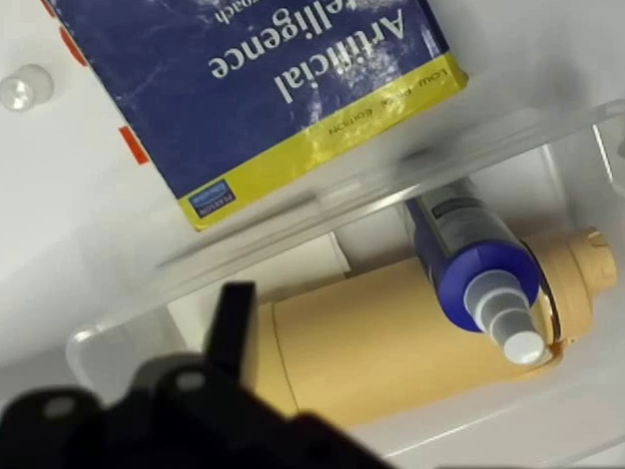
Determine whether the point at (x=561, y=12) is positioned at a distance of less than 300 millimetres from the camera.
No

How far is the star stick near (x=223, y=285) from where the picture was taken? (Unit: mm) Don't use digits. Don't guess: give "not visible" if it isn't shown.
not visible

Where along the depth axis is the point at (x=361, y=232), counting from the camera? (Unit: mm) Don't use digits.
Four hundred eighty-nine millimetres

